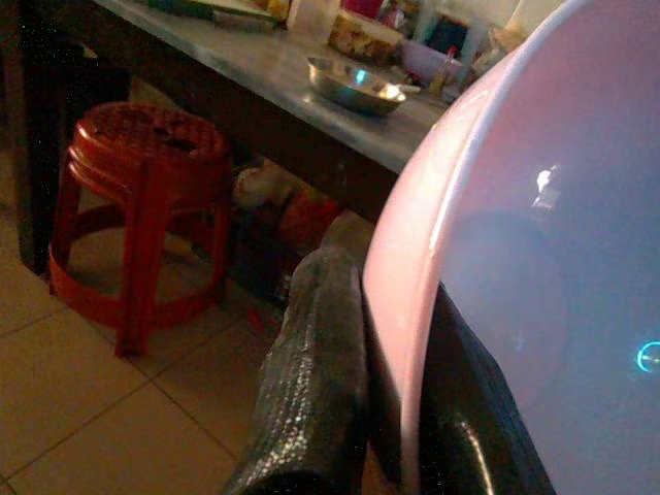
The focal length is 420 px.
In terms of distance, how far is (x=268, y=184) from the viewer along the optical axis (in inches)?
44.51

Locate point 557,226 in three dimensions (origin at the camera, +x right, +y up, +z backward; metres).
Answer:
(0.070, 0.004, -0.128)

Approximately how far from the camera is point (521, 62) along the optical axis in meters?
0.059

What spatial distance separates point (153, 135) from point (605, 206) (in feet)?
2.804

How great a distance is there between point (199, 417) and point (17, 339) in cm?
42.9

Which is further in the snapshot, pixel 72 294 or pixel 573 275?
pixel 72 294

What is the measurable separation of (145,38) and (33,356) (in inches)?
28.24

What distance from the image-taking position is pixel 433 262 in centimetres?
5.9

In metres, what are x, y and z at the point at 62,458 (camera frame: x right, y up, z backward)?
(-0.492, -0.401, -0.762)

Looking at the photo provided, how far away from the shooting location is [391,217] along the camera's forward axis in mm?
80

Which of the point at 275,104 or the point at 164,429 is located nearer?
the point at 275,104

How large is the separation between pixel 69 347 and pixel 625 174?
108.1cm

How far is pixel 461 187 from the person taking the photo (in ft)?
0.198

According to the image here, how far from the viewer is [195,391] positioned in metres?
0.957

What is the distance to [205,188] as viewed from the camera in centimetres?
83.8

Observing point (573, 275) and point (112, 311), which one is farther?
point (112, 311)

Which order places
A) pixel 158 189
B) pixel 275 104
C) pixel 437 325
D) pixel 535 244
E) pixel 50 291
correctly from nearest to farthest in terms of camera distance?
pixel 437 325, pixel 535 244, pixel 275 104, pixel 158 189, pixel 50 291

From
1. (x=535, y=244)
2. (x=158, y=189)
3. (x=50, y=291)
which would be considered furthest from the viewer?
(x=50, y=291)

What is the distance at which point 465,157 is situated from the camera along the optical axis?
6.0 centimetres

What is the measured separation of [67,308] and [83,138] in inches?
18.28

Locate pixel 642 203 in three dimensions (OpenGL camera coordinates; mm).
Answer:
(97, 11, -128)

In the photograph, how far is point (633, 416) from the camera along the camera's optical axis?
0.135 metres

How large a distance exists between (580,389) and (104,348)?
1.041m
